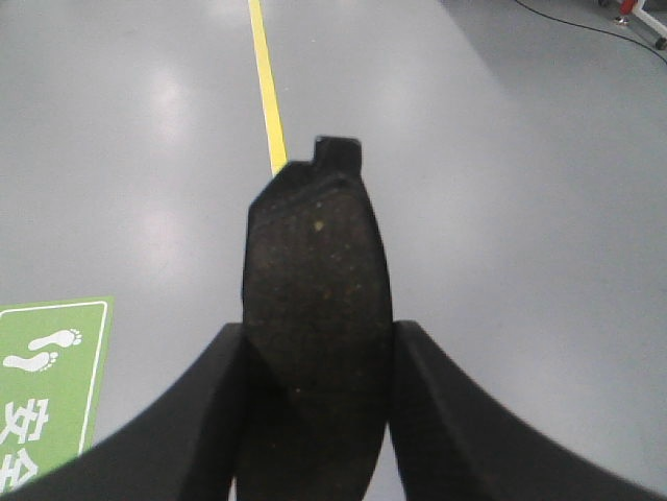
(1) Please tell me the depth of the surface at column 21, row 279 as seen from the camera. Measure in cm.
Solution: 115.8
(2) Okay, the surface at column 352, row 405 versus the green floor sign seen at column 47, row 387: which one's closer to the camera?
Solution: surface at column 352, row 405
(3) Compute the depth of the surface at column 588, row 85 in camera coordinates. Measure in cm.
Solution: 216.6
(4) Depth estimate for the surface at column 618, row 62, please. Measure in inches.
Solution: 91.0
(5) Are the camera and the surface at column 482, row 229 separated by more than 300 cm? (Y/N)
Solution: N.
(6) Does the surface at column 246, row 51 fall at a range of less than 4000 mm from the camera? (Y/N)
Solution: Y.
